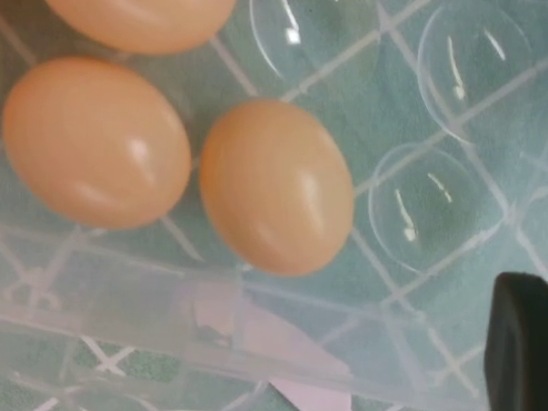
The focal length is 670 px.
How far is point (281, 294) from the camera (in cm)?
23.6
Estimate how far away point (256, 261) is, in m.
0.19
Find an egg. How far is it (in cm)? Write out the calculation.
Pixel: (96, 141)
Edges: (26, 73), (166, 213)
Apparent size = √((166 - 26)² + (213 - 73)²) = 198 px
True size ≈ 5.1 cm
Depth = focal length · true size / apparent size = 670 · 5.1 / 198 = 17.3 cm
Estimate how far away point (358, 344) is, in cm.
23.5
